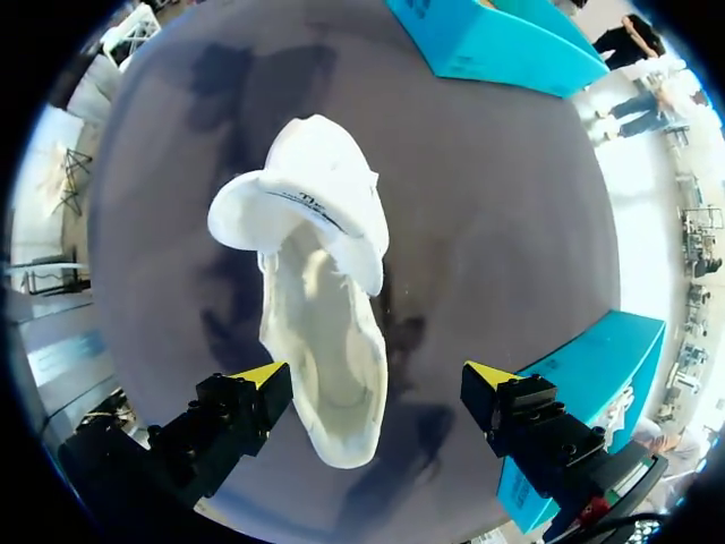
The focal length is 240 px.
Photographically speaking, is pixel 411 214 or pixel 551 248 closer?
pixel 411 214

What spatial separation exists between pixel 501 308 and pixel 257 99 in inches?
15.51

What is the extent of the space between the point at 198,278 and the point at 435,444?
1.206 feet

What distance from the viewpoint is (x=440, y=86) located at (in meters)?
0.23

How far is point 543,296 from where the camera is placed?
10.41 inches

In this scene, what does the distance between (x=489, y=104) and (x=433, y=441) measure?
1.529ft

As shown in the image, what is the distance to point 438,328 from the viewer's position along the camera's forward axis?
0.818ft

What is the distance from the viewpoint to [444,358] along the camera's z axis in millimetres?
253

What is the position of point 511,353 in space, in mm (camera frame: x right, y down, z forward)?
(173, 97, 265)

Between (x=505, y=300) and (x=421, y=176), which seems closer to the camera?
(x=421, y=176)

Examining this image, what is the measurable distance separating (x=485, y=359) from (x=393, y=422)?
0.14m

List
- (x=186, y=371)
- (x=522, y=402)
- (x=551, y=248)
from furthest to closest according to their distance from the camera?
1. (x=551, y=248)
2. (x=186, y=371)
3. (x=522, y=402)

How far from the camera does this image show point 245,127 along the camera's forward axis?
0.672 ft

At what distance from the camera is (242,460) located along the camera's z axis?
0.24 metres

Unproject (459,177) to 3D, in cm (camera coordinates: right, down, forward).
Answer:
(9.1, -11.3, 23.8)

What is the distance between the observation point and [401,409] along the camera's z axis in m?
0.25

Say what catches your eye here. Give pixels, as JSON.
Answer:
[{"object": "raised tongue", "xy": [300, 204]}]

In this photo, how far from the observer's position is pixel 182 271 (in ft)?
0.69
